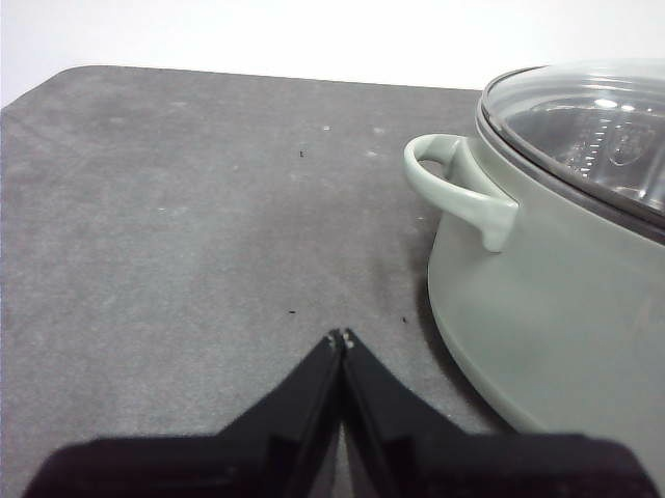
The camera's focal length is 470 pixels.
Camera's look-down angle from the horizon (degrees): 35
